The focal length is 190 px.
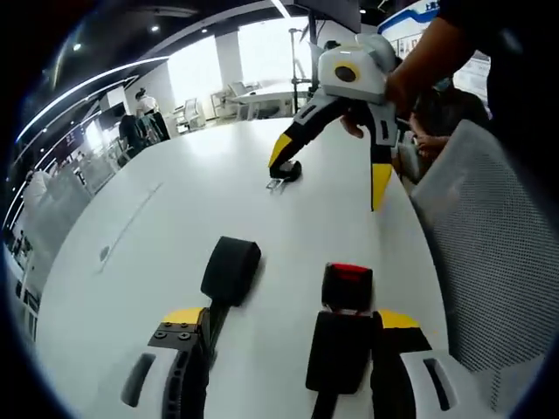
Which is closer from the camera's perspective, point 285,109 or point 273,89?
point 273,89

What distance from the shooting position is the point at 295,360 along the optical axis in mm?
141

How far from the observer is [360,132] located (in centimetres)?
23.8

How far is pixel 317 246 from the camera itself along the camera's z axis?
0.230 m

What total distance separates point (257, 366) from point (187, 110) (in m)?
4.420

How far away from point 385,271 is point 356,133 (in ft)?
0.643

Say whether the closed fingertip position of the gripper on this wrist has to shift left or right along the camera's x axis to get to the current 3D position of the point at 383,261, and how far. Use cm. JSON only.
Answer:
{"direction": "right", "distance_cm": 11.4}

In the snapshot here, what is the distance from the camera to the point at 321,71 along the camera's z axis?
151 millimetres

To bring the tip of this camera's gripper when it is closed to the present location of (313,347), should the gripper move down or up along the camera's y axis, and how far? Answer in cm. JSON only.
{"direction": "down", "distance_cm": 4.5}

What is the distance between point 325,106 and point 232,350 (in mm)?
296

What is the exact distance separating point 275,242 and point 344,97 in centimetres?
20.7

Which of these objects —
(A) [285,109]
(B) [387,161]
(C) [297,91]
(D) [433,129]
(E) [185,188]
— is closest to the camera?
(B) [387,161]

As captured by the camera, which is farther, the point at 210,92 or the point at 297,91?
the point at 210,92

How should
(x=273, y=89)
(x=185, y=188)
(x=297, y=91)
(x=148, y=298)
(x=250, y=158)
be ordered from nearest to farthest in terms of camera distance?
(x=148, y=298), (x=185, y=188), (x=250, y=158), (x=297, y=91), (x=273, y=89)

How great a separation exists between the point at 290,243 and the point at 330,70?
21.5 cm

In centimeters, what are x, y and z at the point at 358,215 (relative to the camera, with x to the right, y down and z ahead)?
(10.3, -1.1, 26.0)

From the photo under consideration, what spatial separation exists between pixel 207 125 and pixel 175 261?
418.3cm

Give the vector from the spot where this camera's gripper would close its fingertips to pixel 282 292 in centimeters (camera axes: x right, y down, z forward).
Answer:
(-1.0, 1.8, 7.7)

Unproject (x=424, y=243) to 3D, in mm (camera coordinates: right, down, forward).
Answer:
(193, 29, 212)

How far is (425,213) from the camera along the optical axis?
251 mm

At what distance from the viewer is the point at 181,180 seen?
1.311 ft

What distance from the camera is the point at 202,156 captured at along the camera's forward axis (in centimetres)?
48.2

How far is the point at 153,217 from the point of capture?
312mm

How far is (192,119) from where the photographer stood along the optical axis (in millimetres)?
3149

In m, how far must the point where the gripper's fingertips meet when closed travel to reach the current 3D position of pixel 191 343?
0.072

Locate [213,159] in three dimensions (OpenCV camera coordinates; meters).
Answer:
(-0.204, -0.173, 0.453)

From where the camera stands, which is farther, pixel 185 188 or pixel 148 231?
pixel 185 188
